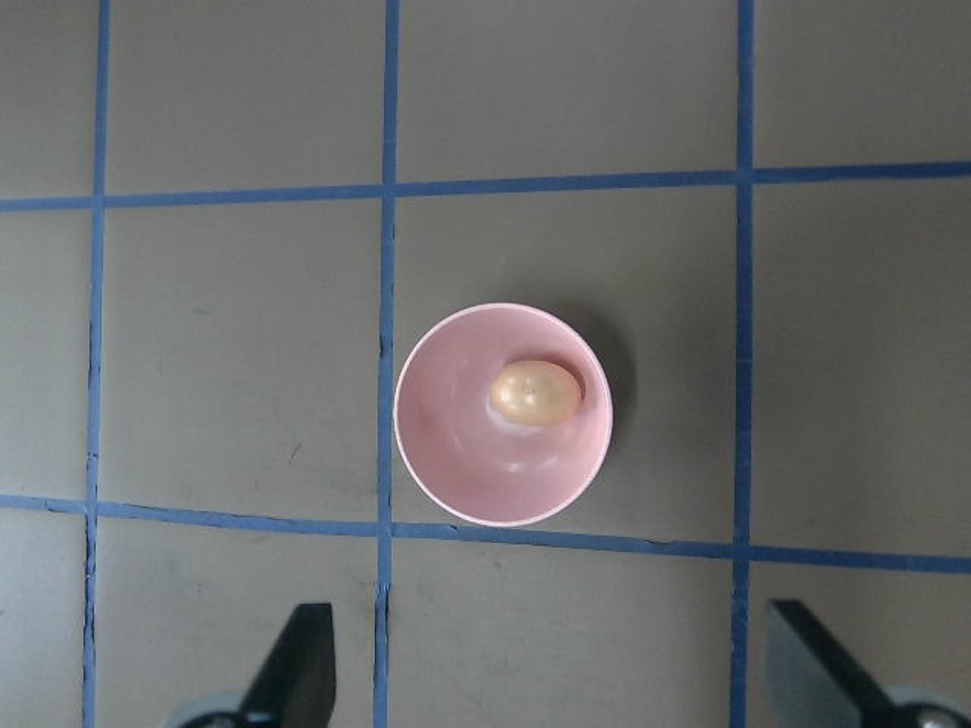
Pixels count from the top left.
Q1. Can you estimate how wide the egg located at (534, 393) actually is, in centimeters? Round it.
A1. 4 centimeters

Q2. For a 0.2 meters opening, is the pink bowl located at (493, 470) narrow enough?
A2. yes

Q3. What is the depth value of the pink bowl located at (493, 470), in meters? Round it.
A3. 0.47 meters

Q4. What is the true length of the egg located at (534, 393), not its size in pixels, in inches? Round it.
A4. 2 inches

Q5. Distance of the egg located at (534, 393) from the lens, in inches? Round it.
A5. 17 inches

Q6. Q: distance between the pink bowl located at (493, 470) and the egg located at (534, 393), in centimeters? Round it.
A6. 7 centimeters

